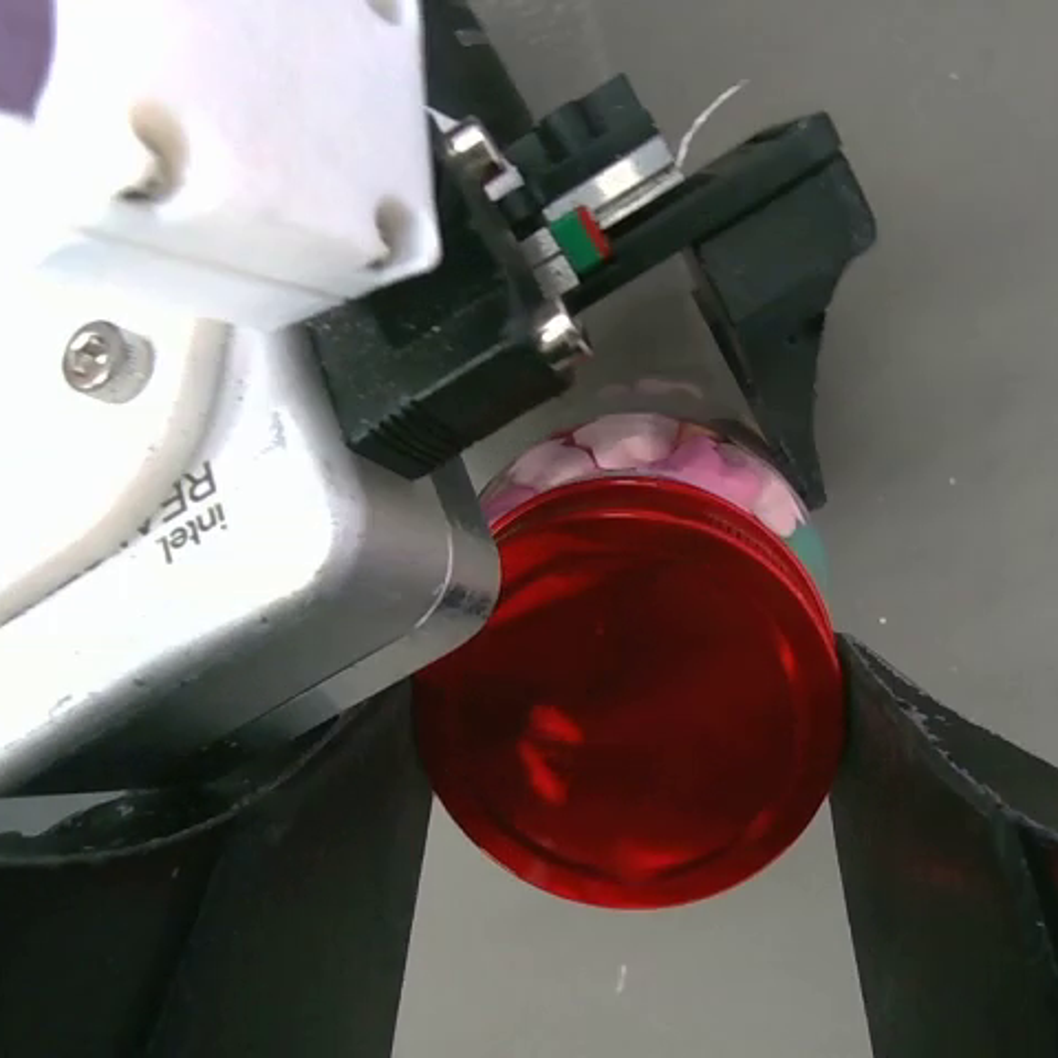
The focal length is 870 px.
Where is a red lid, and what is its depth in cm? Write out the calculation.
Location: (635, 732)
Edge pixels: (543, 887), (737, 510)
Size in the image = √((737 - 543)² + (887 - 510)²) = 424 px
True size ≈ 6.2 cm
Depth = focal length · true size / size in the image = 870 · 6.2 / 424 = 12.7 cm
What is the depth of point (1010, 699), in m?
0.262
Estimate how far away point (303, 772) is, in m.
0.087
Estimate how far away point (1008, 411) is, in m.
0.243
